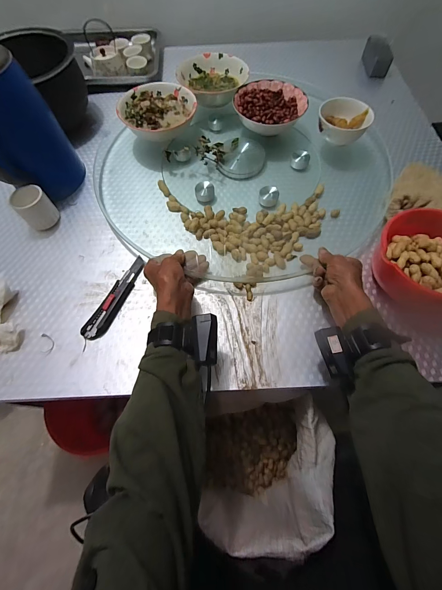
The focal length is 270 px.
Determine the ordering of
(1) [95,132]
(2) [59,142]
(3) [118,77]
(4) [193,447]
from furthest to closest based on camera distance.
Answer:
(3) [118,77] → (1) [95,132] → (2) [59,142] → (4) [193,447]

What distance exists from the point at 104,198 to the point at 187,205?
18.9 centimetres

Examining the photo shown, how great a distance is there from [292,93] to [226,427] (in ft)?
2.69

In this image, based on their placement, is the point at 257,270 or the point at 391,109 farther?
the point at 391,109

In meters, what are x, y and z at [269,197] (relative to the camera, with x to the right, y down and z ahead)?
(0.103, -0.209, 0.587)

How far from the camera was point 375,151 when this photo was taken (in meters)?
0.67

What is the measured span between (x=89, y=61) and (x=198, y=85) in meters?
0.36

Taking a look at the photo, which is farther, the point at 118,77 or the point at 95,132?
the point at 118,77

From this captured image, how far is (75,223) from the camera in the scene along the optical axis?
1.957 feet

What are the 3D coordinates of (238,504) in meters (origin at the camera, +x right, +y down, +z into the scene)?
(0.032, 0.386, 0.505)

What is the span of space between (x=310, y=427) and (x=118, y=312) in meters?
0.40

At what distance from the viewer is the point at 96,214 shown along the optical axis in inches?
23.97

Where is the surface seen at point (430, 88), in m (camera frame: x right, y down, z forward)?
(0.862, -0.851, 1.130)

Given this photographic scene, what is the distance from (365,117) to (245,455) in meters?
0.81

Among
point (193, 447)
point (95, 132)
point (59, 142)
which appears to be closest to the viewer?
point (193, 447)

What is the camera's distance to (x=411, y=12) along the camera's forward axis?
105.6 centimetres

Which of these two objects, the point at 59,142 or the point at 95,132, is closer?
the point at 59,142

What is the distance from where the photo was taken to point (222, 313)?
1.652ft

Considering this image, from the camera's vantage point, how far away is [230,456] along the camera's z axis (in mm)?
651

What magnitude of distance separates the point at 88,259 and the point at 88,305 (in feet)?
0.34

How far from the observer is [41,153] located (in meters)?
0.56

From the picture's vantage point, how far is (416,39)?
3.588 feet

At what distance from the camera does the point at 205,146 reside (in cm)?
61.7
